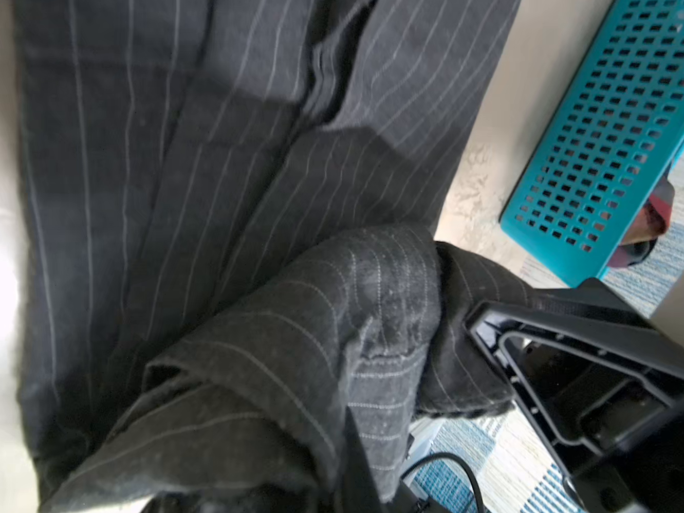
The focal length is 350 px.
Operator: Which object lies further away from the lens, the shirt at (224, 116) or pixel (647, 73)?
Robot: pixel (647, 73)
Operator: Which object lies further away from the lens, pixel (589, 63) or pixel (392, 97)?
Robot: pixel (589, 63)
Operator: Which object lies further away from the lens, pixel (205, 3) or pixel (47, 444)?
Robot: pixel (47, 444)
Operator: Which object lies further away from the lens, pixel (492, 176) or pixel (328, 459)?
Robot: pixel (492, 176)
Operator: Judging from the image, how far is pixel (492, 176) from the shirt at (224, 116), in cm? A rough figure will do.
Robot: 29 centimeters
